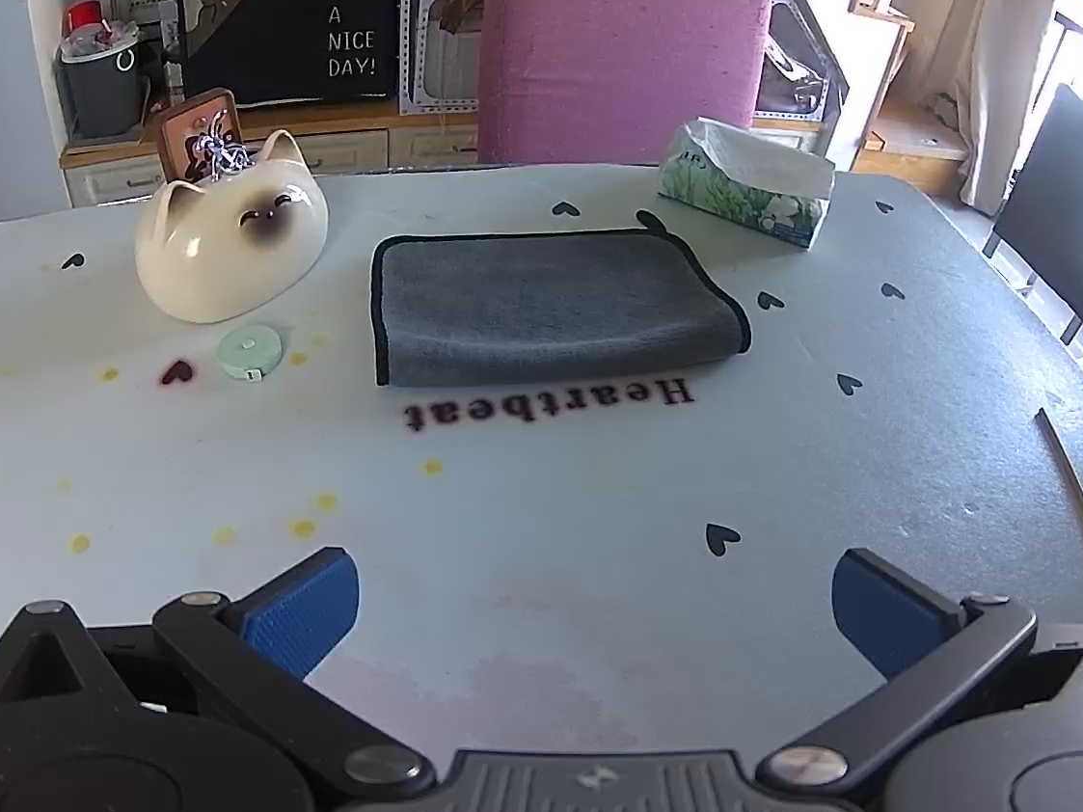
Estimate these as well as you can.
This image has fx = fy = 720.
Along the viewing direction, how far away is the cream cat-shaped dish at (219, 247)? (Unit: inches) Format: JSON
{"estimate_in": 19.5}

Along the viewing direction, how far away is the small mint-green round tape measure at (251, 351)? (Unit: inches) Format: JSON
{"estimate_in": 19.7}

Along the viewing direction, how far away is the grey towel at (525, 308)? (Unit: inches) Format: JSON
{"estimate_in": 23.0}

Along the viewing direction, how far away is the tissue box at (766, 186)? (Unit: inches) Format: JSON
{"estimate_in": 27.2}

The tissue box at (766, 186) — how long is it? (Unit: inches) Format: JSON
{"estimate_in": 6.9}

